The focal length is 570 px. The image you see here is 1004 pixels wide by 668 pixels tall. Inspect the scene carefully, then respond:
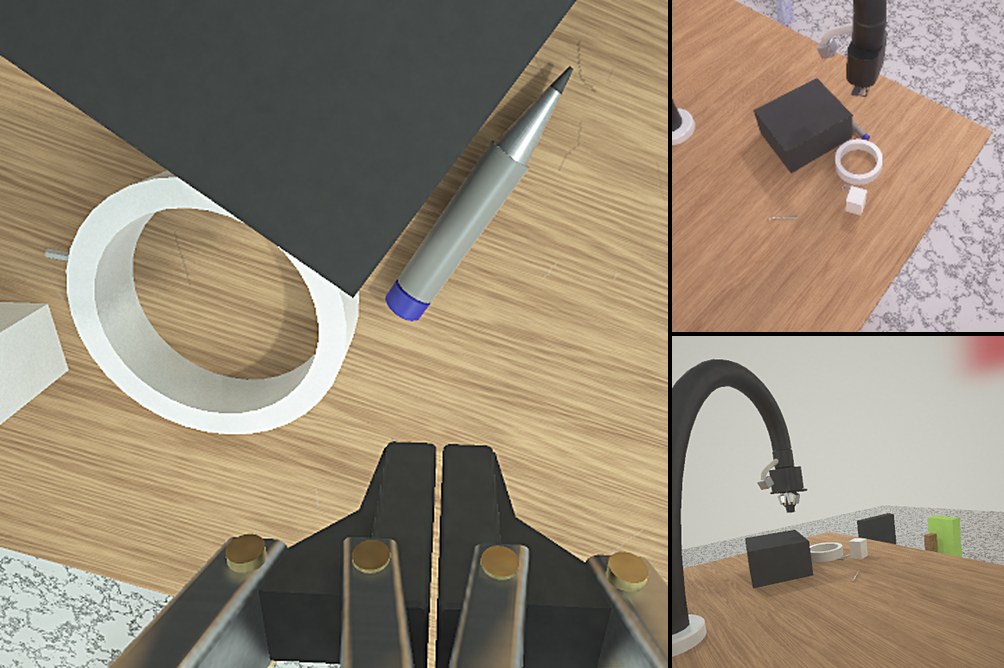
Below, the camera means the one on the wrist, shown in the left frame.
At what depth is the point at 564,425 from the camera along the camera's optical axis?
0.217 metres

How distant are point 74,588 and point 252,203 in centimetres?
175.9

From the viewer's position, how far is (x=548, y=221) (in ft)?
0.602

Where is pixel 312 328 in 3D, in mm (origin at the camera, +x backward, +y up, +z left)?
(-222, 2, 7)

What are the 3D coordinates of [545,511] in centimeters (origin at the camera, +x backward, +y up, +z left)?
(-23.9, -7.8, -9.4)

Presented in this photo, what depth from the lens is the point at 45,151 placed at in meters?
0.213

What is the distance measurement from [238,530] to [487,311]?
162 millimetres

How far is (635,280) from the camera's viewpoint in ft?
0.608

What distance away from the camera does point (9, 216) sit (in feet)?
0.749

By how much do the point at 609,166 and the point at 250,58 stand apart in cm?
12.0

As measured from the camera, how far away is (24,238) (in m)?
0.231

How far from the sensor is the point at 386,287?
208mm

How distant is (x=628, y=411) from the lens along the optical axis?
208 mm

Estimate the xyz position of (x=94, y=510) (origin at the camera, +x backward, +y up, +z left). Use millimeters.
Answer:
(-292, -83, 110)

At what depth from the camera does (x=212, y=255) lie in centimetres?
21.7
